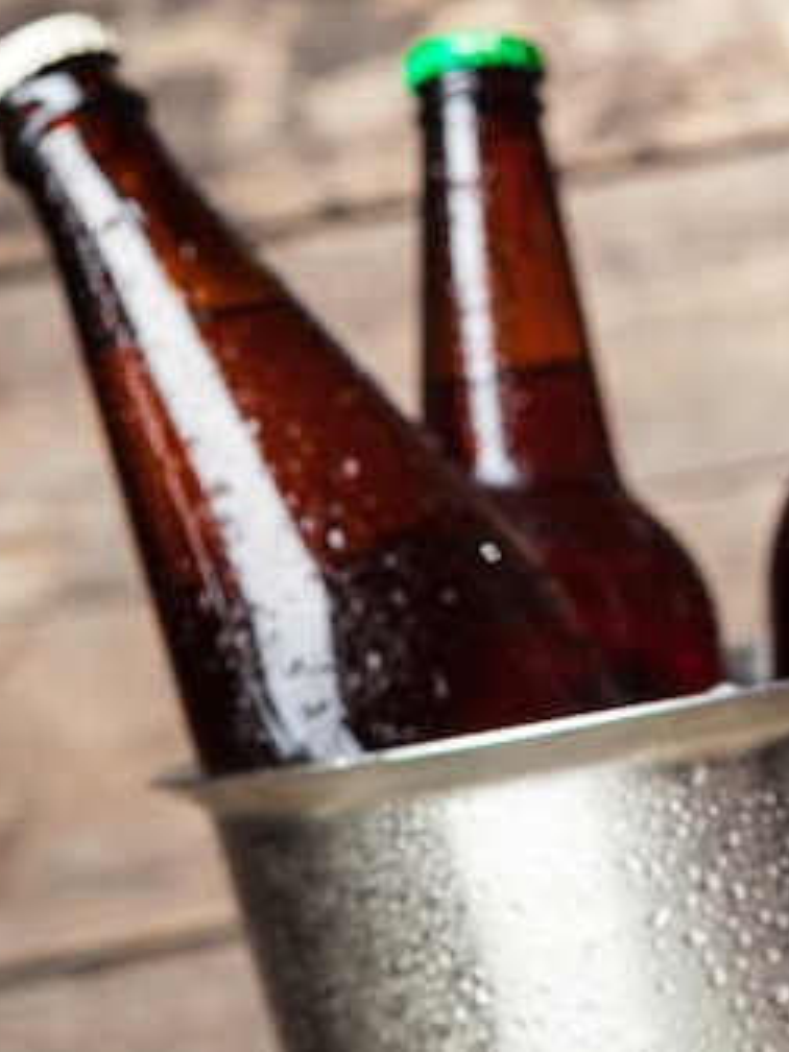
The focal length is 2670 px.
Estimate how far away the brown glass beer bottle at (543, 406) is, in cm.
76.3
